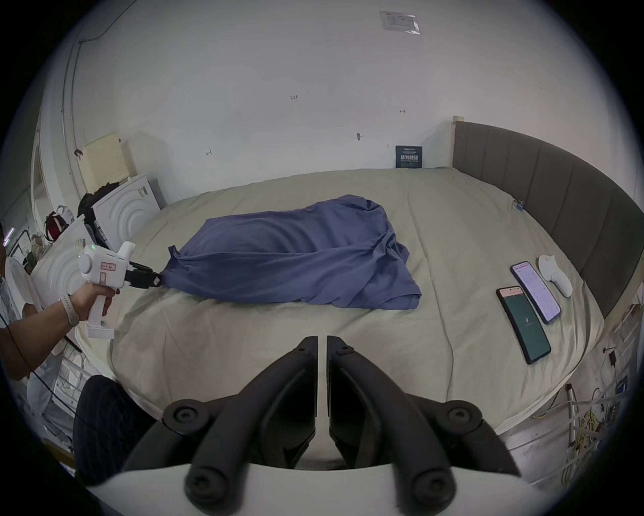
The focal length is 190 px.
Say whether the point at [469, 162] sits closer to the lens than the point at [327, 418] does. no
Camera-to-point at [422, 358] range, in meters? ~0.218 metres
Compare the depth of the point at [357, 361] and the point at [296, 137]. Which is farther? the point at [296, 137]
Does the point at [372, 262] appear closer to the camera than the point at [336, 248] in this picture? yes
